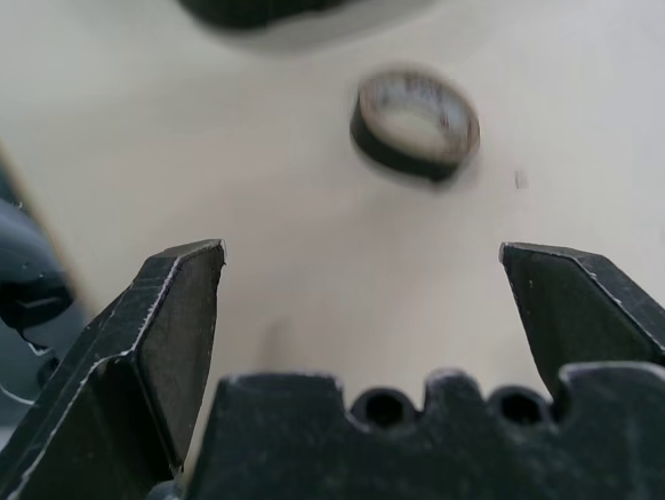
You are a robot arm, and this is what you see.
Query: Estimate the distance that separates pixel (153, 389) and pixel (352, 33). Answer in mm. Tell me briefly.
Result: The distance from pixel (153, 389) to pixel (352, 33) is 200 mm.
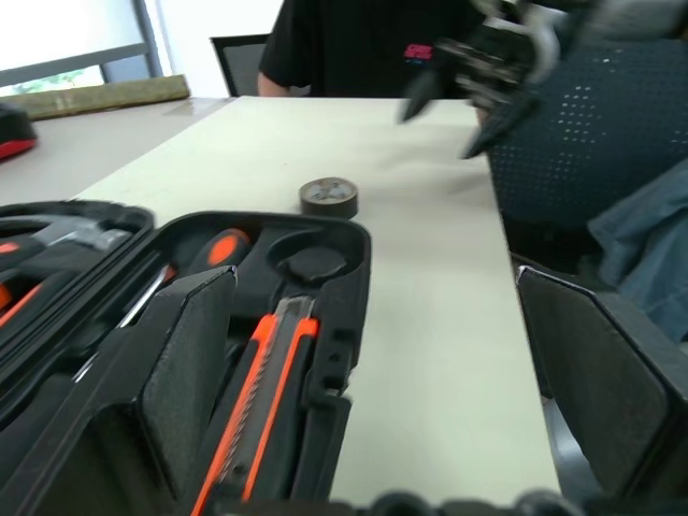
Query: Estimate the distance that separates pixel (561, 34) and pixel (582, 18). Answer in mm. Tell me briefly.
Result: The distance from pixel (561, 34) to pixel (582, 18) is 16 mm.
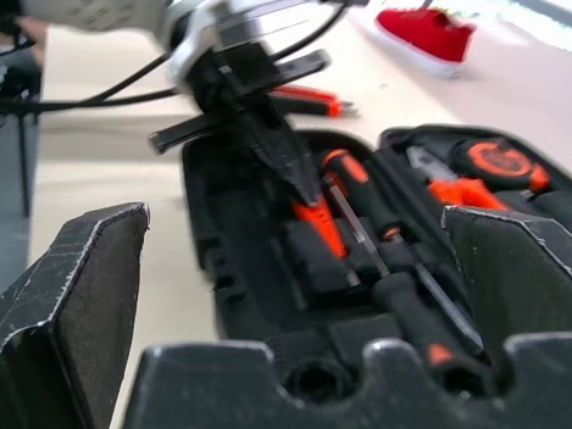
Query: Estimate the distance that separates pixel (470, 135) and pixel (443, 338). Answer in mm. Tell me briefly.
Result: The distance from pixel (470, 135) to pixel (443, 338) is 221 mm.
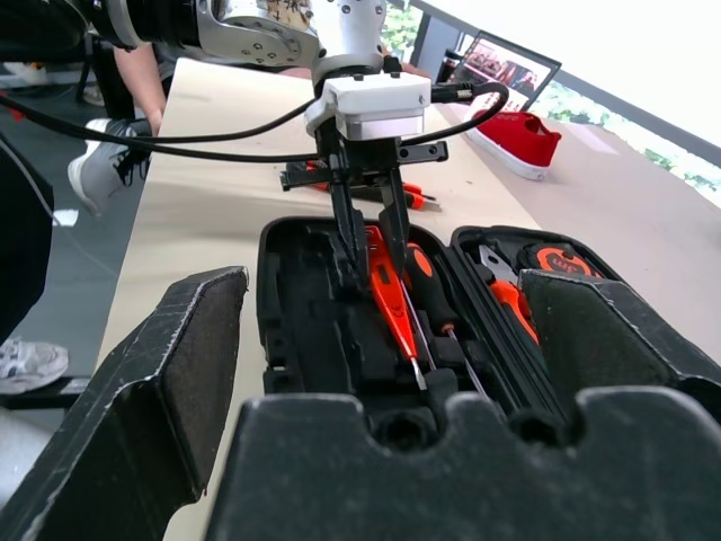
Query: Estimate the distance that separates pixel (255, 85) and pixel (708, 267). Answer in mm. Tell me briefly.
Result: The distance from pixel (255, 85) to pixel (708, 267) is 620 mm.
